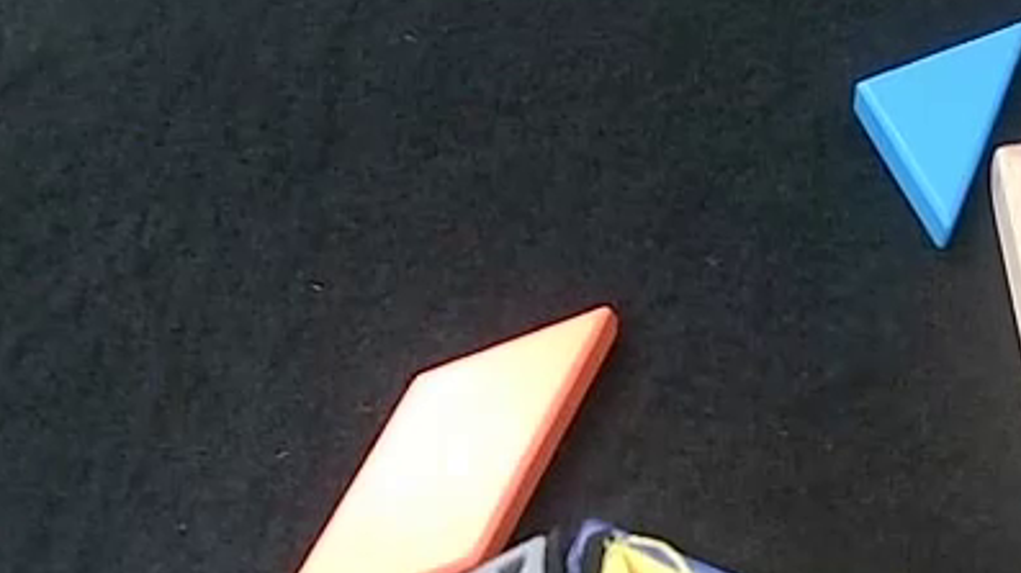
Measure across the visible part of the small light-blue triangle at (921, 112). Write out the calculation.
True span ≈ 2.5 cm
Endpoints: (854, 88), (991, 138)
Span in the image = √((991 − 854)² + (138 − 88)²) = 146 px
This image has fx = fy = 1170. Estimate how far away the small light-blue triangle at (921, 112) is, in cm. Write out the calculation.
Distance from the camera = focal length × true span / span in the image = 1170 × 2.5 / 146 = 20.0 cm
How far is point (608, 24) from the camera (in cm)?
22.9
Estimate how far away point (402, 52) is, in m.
0.234
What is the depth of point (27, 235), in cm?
22.7
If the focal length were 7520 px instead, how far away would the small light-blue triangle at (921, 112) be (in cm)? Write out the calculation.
Distance from the camera = focal length × true span / span in the image = 7520 × 2.5 / 146 = 128.8 cm
